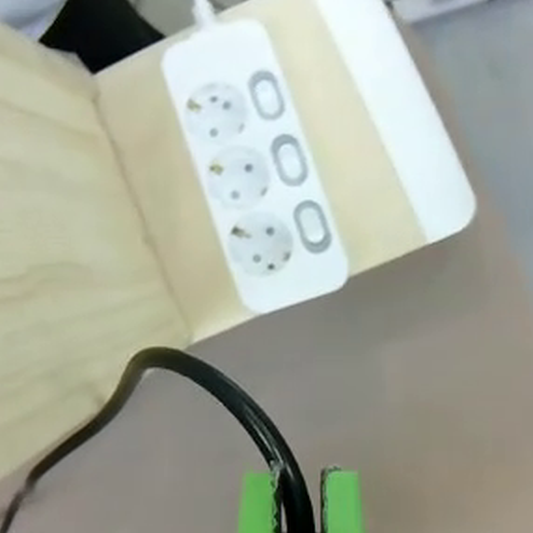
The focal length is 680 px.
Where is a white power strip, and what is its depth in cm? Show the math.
Position in the image: (228, 84)
Edge pixels: (200, 181), (308, 145)
Apparent size = sqrt((308 - 200)**2 + (181 - 145)**2) = 114 px
Real size ~ 6.8 cm
Depth = focal length * real size / apparent size = 680 * 6.8 / 114 = 40.6 cm
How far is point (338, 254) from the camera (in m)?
0.395
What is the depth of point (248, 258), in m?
0.401
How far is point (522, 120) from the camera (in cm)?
136.2
